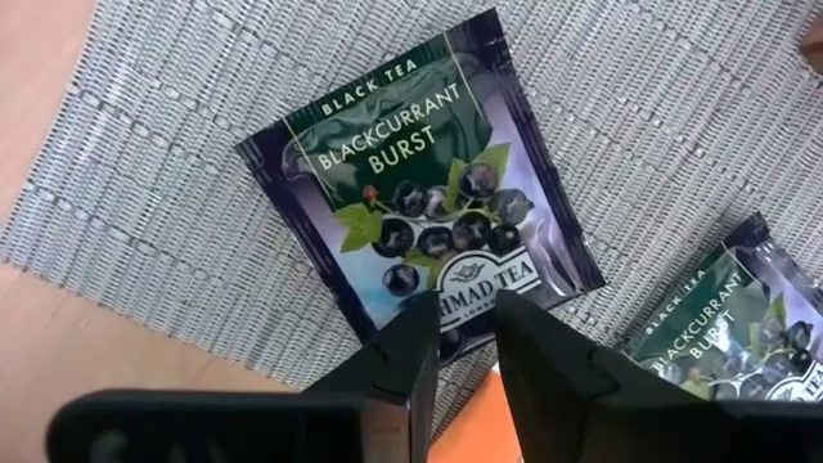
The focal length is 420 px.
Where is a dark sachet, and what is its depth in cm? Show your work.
Location: (404, 171)
Edge pixels: (364, 77), (492, 332)
Span in pixels = √((492 − 364)² + (332 − 77)²) = 285 px
True span ≈ 7.7 cm
Depth = focal length × true span ÷ span in pixels = 420 × 7.7 ÷ 285 = 11.3 cm
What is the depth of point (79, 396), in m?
0.113
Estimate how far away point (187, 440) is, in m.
0.036
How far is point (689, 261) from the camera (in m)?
0.128
